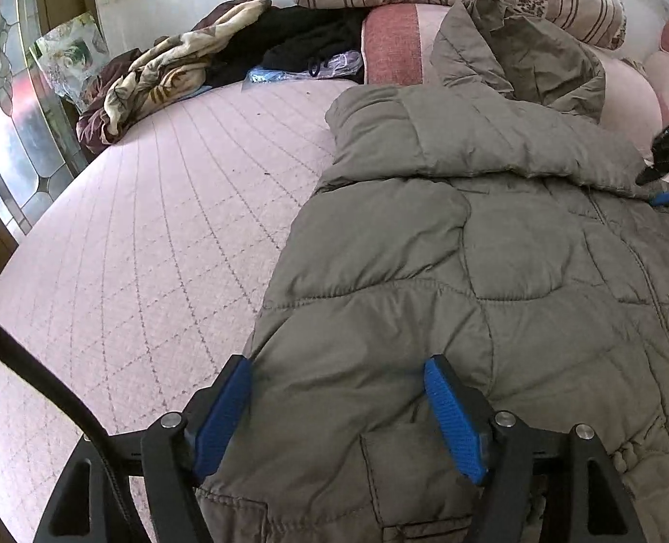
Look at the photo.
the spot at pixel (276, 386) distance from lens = 10.1 cm
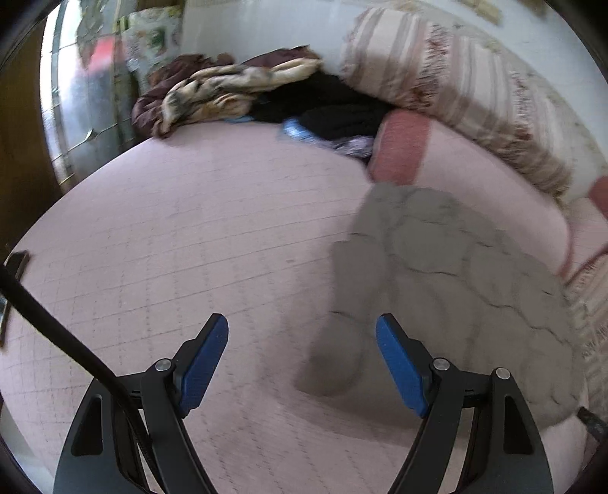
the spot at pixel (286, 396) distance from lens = 17.6 cm
